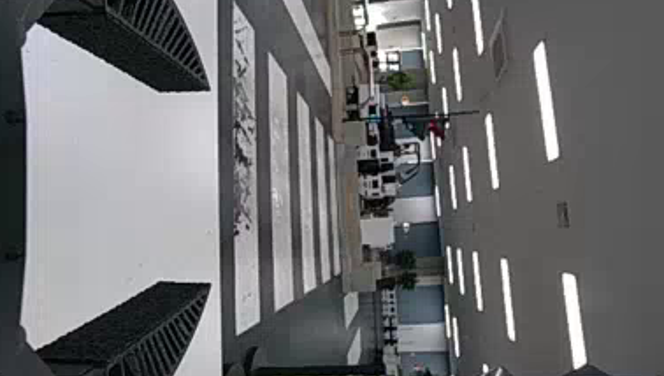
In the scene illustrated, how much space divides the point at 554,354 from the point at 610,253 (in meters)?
1.88

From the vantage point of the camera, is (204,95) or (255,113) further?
(255,113)

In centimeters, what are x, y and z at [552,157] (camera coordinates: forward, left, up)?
(389.6, -230.9, 32.3)

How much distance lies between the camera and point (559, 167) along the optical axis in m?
3.81

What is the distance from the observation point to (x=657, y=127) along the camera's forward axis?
91.87 inches

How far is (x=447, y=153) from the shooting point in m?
11.24

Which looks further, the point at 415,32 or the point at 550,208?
the point at 415,32

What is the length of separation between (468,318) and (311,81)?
739.1 centimetres

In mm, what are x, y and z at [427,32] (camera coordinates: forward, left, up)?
(11149, -2842, 4619)

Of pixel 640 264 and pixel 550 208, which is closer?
pixel 640 264

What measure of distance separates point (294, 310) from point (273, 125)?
1.74 m

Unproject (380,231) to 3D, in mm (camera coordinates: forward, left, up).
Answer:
(8949, -1139, -1009)

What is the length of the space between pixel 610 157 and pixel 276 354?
305.4cm

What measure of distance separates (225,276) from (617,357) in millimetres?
3082

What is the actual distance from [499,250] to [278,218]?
447.7 centimetres

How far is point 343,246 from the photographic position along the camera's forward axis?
673.8 cm

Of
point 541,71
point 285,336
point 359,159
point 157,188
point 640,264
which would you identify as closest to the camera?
point 157,188

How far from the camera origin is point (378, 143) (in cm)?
952.1

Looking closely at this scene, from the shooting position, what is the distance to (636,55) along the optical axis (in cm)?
248.8

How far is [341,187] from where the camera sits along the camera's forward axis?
277.92 inches

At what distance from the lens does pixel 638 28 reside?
8.074ft

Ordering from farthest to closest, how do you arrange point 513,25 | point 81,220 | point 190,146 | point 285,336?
point 513,25
point 285,336
point 190,146
point 81,220

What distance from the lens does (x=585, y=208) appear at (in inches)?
130.39
